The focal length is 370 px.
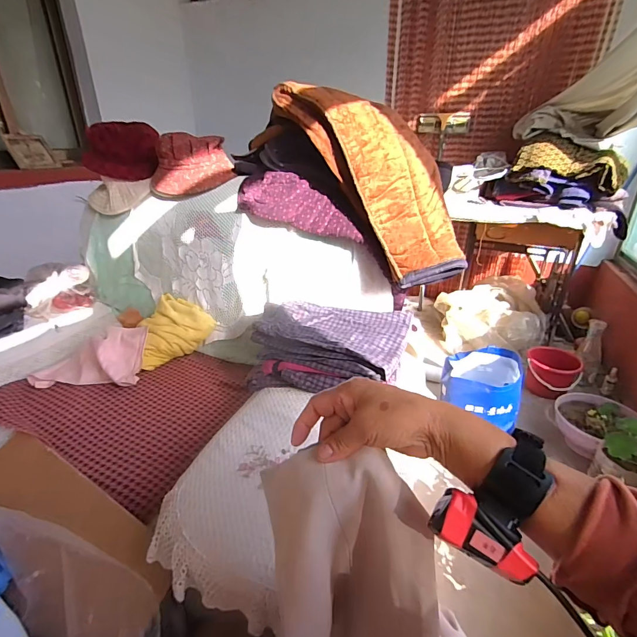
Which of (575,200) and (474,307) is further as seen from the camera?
(474,307)

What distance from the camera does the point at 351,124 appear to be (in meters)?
0.819

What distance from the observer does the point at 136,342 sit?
1011 millimetres

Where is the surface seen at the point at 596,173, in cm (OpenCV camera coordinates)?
(123.0, -64.3, 165.2)

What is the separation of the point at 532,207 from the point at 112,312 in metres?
1.936

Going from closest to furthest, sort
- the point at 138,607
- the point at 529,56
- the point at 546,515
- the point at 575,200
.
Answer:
the point at 546,515, the point at 138,607, the point at 575,200, the point at 529,56

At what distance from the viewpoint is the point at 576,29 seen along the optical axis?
205.1 centimetres

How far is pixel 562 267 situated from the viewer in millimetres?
2066

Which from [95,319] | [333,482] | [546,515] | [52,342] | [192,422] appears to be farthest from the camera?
[95,319]

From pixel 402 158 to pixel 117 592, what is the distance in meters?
0.928

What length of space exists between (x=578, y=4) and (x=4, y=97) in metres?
3.147

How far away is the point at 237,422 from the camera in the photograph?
67.5 cm

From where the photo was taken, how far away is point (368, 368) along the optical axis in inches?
26.69

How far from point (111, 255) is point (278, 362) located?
766mm

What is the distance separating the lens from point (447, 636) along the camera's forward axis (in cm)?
46.0

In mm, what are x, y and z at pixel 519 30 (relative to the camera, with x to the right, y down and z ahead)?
(1146, -1643, 2145)

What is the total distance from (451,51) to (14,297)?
2619mm

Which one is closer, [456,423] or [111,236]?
[456,423]

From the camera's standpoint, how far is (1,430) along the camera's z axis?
0.792 meters

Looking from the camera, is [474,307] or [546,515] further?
[474,307]

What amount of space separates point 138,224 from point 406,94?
2.099 m

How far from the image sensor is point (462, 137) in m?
2.395

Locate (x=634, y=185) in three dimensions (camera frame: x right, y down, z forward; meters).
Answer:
(1.850, -0.775, 2.184)
